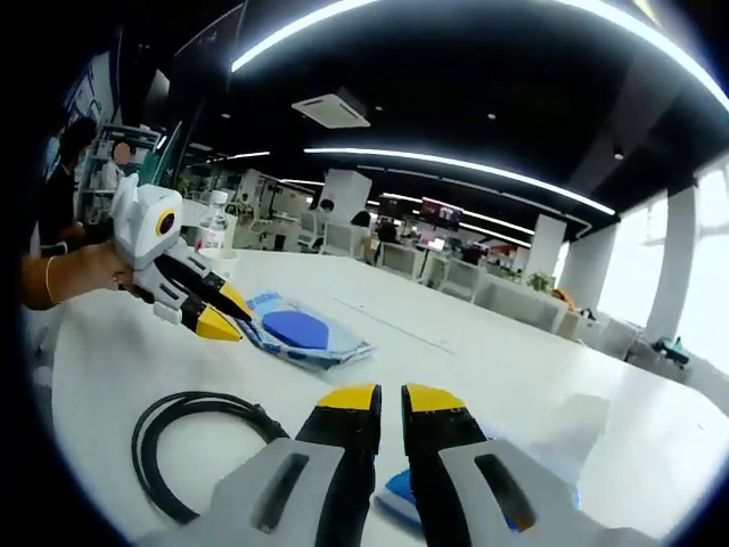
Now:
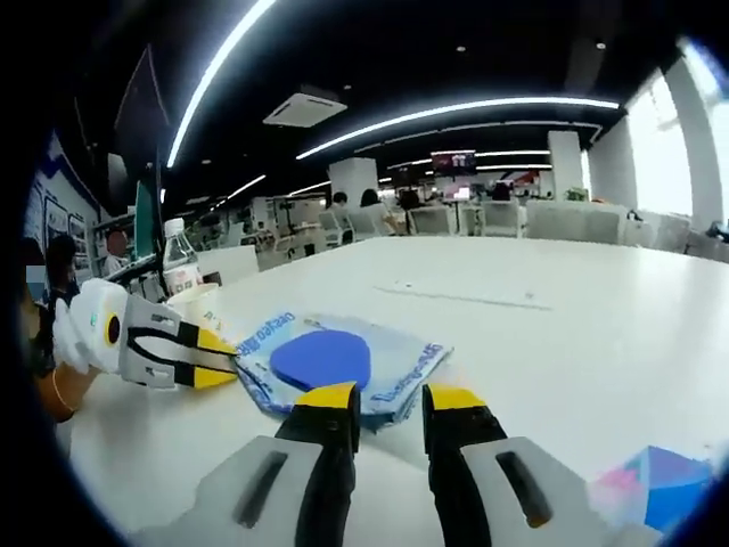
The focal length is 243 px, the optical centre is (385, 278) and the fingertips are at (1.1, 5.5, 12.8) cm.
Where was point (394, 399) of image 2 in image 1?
[342, 355]
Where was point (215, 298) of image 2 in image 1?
[234, 265]
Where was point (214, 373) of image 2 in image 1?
[221, 315]
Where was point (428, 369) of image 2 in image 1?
[361, 350]
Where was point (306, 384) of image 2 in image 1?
[288, 339]
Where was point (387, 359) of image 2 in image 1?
[340, 341]
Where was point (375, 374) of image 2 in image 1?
[330, 344]
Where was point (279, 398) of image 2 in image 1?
[268, 341]
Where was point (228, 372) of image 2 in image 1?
[232, 317]
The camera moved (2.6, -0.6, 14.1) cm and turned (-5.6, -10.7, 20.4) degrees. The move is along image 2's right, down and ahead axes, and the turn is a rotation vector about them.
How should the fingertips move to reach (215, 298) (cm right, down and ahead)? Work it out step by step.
Match in image 1: (234, 265)
Lens distortion: too large to triangulate
Depth: about 22.6 cm
Right of the camera: about -19.3 cm
Down from the camera: about 2.3 cm
Offset = (right, down, depth) - fingertips = (-19.3, 2.3, 22.6) - (1.1, 5.5, 12.8) = (-20.4, -3.2, 9.8) cm
Between the fingers? no
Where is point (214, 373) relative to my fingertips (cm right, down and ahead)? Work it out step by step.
Match in image 1: (221, 315)
Lens distortion: too large to triangulate
Depth: about 18.4 cm
Right of the camera: about -17.1 cm
Down from the camera: about 9.5 cm
Offset = (right, down, depth) - fingertips = (-17.1, 9.5, 18.4) - (1.1, 5.5, 12.8) = (-18.2, 4.0, 5.6) cm
Between the fingers? no
